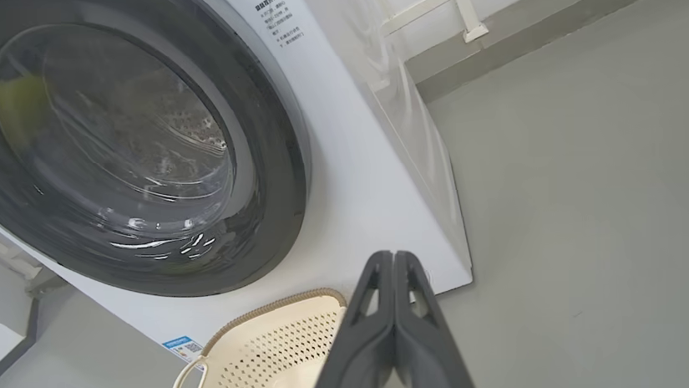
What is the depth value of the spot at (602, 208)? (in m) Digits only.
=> 0.58
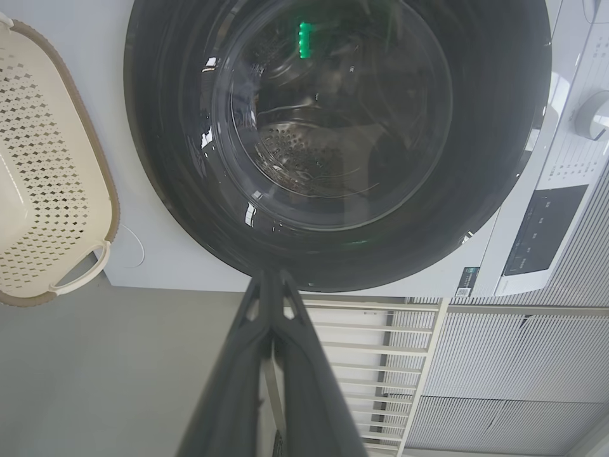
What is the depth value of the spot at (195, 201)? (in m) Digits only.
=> 0.41
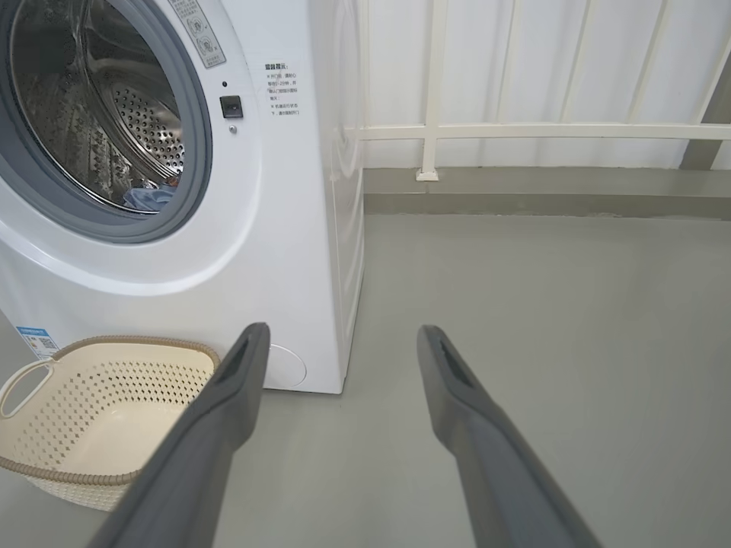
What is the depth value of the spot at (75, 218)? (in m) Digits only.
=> 0.46
